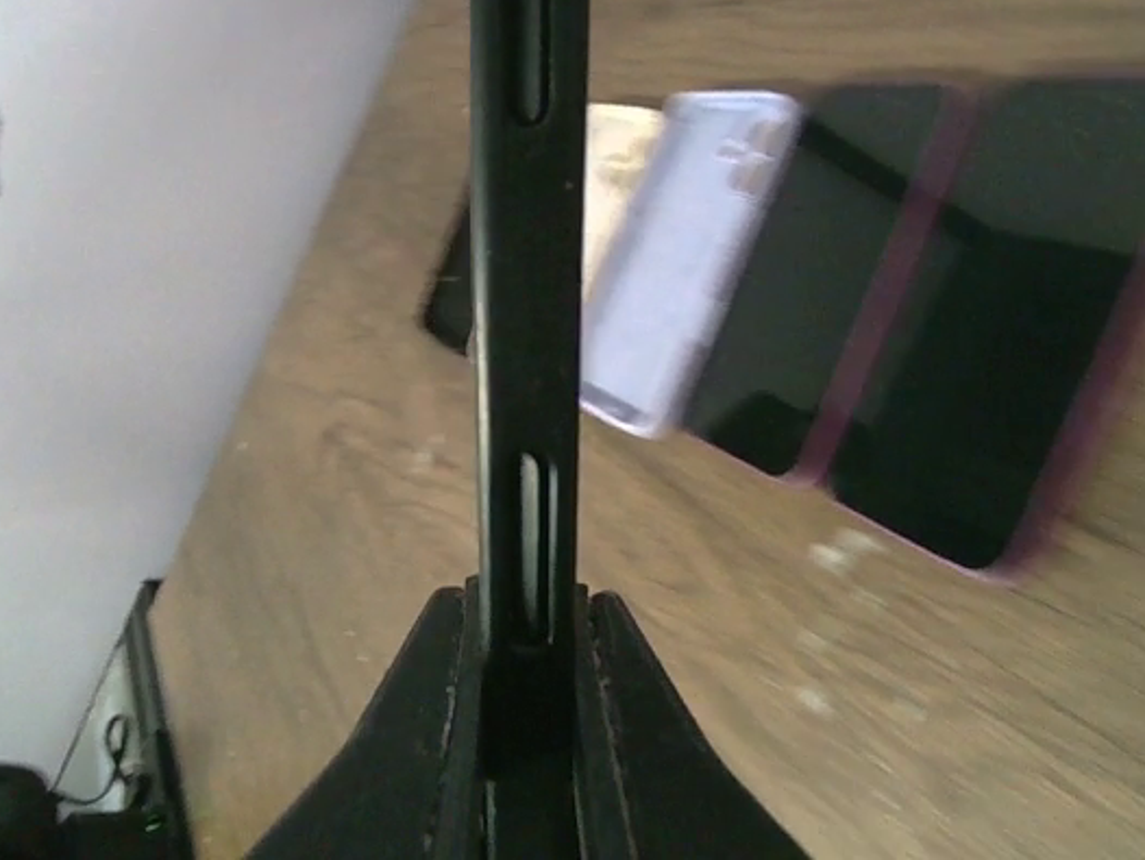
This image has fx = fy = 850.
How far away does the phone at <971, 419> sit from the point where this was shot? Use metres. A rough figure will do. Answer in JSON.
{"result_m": 0.24}
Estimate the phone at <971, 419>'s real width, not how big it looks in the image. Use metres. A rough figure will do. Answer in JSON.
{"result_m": 0.07}
